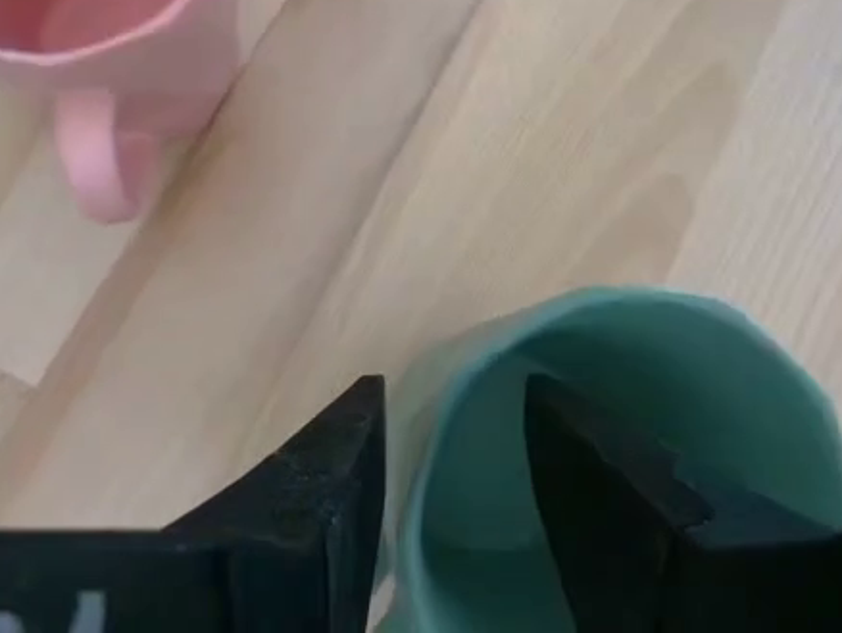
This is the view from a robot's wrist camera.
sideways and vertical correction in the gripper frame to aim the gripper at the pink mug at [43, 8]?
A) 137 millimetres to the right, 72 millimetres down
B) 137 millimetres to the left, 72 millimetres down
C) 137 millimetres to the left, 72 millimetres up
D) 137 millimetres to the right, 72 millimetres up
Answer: C) 137 millimetres to the left, 72 millimetres up
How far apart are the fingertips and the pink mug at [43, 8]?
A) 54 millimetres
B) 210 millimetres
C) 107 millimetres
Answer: B) 210 millimetres
